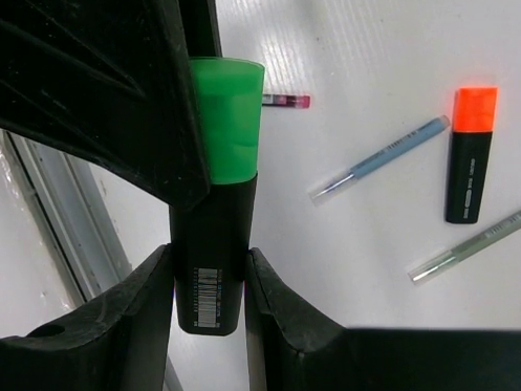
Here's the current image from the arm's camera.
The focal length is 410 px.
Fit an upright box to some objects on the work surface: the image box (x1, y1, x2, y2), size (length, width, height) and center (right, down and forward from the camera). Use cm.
orange and black highlighter: [446, 87, 498, 224]; [10.3, 2.7, 1.6]; [15.9, -2.9, 33.0] cm

